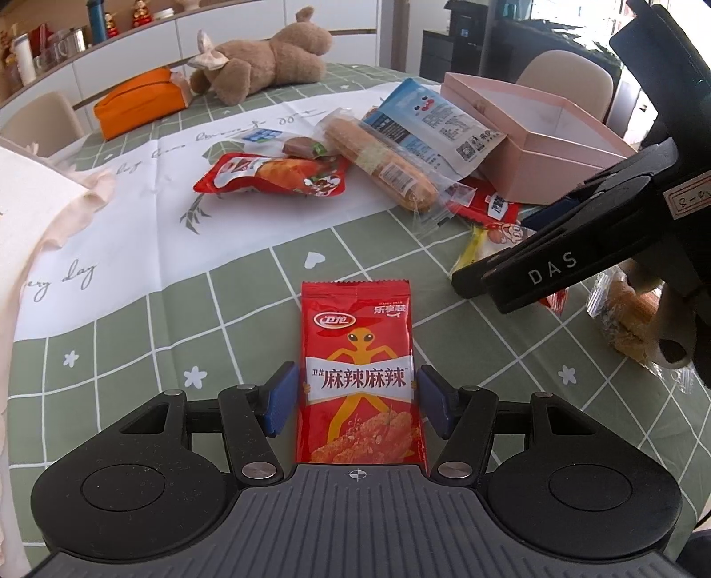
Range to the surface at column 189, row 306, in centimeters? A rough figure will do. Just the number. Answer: 19
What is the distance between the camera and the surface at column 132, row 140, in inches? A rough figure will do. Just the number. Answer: 15
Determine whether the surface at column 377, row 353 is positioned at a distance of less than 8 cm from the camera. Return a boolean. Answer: false
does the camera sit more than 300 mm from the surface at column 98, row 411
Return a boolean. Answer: false
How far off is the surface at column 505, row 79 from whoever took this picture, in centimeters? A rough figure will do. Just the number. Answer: 188
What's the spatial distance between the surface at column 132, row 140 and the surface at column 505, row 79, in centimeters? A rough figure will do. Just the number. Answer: 247
